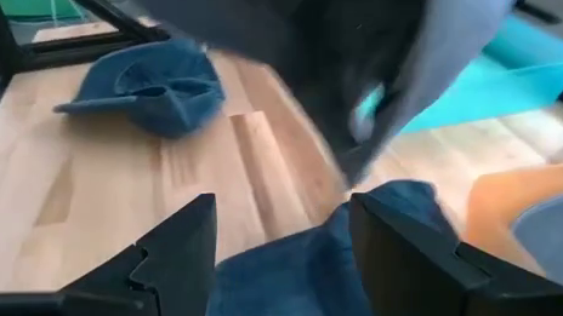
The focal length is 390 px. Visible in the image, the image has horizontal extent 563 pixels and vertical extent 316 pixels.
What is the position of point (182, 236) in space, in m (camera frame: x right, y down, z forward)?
(-0.019, 0.015, 0.076)

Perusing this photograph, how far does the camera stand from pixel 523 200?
0.33m

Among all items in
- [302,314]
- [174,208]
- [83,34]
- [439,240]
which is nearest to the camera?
[439,240]

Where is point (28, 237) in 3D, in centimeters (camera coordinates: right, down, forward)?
(-24.1, 7.6, 35.9)

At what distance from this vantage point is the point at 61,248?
35.0 centimetres

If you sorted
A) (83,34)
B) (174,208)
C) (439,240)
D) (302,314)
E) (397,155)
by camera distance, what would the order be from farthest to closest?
(83,34)
(397,155)
(174,208)
(302,314)
(439,240)

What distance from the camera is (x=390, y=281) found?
0.09 m

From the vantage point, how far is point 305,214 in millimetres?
382

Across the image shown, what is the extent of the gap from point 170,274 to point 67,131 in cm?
50.2

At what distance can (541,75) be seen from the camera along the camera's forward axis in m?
0.47

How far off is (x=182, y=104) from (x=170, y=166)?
0.238 feet

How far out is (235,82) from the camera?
1.881 feet

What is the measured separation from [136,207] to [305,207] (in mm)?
168

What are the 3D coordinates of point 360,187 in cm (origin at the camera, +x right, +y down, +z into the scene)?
(7.9, 2.9, 40.9)

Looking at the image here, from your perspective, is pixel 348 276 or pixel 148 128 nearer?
pixel 348 276

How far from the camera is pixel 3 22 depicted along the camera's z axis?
572 millimetres

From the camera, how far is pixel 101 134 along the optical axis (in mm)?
482

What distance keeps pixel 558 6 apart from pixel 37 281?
389.0cm

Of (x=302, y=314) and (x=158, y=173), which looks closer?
(x=302, y=314)

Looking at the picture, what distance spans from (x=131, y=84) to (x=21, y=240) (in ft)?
0.83

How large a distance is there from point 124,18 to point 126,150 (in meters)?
0.30

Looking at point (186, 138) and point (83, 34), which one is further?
point (83, 34)

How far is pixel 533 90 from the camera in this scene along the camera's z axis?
0.48 metres
